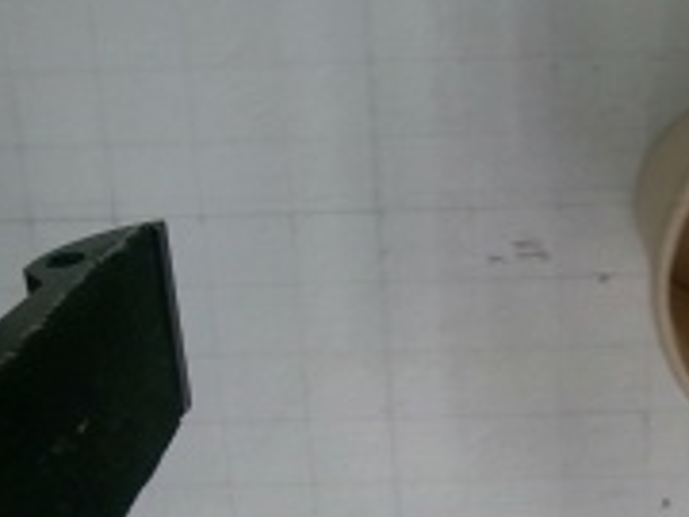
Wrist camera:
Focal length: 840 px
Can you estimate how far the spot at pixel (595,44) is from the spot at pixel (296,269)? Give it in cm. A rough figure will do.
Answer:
Roughly 10 cm.
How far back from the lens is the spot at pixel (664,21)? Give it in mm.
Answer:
Around 196 mm.
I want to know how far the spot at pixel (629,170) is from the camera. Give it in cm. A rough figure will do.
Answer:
21 cm or so.
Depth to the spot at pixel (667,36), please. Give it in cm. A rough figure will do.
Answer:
20 cm or so.
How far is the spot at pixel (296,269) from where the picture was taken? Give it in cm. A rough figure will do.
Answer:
Somewhere near 23 cm.
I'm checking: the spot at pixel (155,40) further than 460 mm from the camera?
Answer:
no
